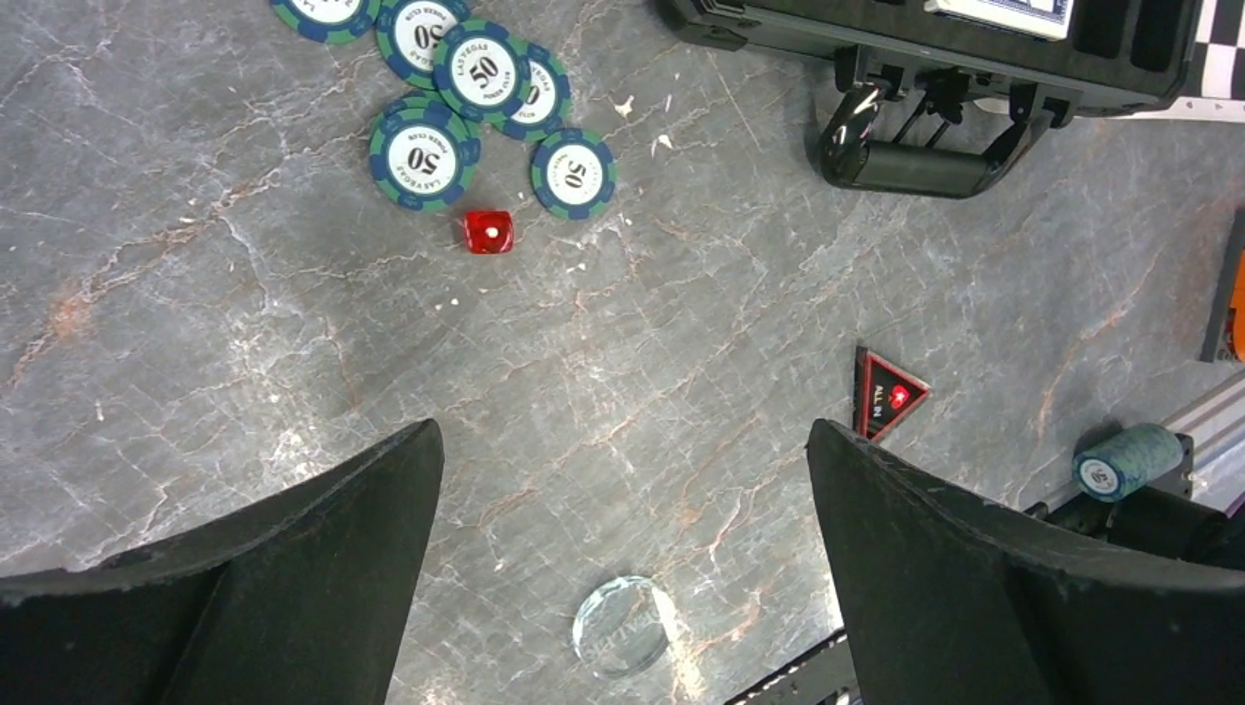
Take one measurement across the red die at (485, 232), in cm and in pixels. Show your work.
True span ≈ 1.9 cm
Endpoints: (466, 232), (513, 232)
Span in the image = 513 - 466 = 47 px
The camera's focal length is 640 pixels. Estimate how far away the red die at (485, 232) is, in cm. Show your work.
Depth = focal length · true span / span in the image = 640 · 1.9 / 47 = 25.9 cm
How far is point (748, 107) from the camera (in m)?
0.32
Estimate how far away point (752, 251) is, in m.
0.34
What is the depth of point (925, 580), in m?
0.09
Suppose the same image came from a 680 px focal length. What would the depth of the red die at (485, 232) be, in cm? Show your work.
Depth = focal length · true span / span in the image = 680 · 1.9 / 47 = 27.5 cm
